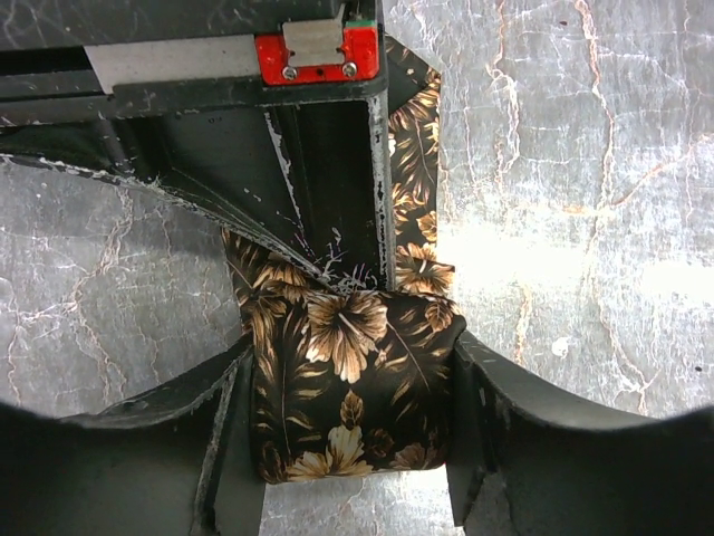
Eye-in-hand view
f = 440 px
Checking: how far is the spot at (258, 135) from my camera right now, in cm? 10 centimeters
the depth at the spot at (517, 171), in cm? 17 centimeters
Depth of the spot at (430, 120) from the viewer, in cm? 16 centimeters
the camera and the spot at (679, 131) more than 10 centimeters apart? yep
